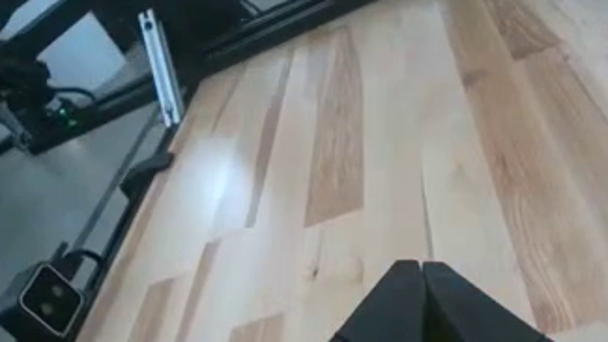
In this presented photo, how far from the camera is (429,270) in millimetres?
102

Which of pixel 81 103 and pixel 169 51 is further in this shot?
pixel 81 103

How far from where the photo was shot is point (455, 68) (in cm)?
50.4

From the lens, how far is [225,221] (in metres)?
0.48

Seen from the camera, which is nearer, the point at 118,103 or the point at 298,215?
the point at 298,215

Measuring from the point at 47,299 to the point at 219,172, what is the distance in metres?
0.18

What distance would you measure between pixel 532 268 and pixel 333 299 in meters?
0.12

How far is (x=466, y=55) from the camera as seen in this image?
1.684ft

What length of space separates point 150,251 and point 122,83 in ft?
1.66

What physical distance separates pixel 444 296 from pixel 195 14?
30.61 inches

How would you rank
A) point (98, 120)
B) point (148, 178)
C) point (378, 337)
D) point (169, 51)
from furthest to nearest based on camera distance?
point (98, 120), point (169, 51), point (148, 178), point (378, 337)

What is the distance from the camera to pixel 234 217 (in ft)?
1.58

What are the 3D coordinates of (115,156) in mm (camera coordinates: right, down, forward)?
(-228, -18, 761)

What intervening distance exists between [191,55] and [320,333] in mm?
548

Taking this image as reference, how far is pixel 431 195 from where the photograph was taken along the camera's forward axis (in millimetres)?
383

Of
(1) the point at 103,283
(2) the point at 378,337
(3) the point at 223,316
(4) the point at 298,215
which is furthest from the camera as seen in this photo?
(1) the point at 103,283

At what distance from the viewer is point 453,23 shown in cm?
58.0

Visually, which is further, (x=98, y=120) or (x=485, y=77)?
(x=98, y=120)

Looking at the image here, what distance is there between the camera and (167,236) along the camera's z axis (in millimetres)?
511

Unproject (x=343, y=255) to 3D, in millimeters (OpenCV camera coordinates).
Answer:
(25, 53, 378)

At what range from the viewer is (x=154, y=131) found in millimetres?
731

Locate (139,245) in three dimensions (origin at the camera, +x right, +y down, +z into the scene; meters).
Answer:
(-0.137, 0.063, 0.523)

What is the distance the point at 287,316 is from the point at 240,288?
0.06 m
